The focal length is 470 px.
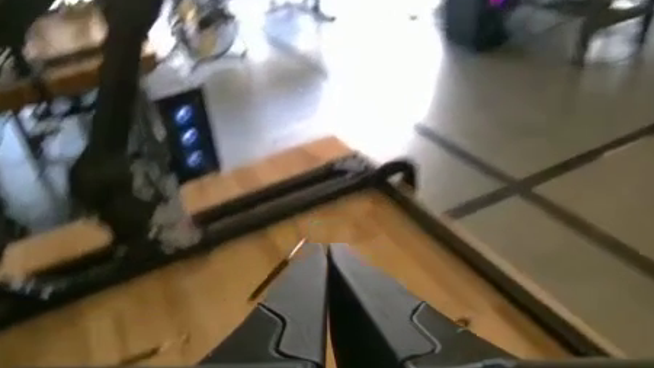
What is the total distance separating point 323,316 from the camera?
72 mm

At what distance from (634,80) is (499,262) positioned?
2.89 m

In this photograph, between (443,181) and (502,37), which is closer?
(443,181)

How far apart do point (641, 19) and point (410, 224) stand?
11.517ft

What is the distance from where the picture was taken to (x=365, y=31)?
410.9 centimetres

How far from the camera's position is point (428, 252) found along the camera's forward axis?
24.82 inches

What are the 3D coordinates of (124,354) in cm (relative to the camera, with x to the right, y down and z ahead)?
(-23.5, 19.7, 52.8)

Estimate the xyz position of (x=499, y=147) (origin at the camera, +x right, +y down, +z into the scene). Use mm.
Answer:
(850, -181, 2429)

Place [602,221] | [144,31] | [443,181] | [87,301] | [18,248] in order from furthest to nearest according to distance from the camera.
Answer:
[443,181] → [602,221] → [18,248] → [87,301] → [144,31]

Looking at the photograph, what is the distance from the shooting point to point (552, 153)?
2.35m

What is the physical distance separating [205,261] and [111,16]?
13.15 inches

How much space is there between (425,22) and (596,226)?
274.8 cm

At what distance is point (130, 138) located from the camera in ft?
1.86

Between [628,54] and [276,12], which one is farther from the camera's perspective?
[276,12]

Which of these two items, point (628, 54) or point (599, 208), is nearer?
point (599, 208)

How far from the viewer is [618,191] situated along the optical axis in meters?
2.07

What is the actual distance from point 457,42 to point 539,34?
591mm

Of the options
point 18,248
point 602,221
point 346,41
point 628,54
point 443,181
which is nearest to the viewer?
point 18,248

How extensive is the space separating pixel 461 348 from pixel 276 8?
5162 mm

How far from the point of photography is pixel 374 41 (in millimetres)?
3889

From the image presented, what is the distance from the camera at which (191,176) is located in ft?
7.58

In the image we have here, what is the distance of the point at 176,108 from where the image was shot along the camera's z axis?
2.15 m

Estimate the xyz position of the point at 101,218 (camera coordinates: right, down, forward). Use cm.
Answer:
(-28.4, 4.4, 57.1)
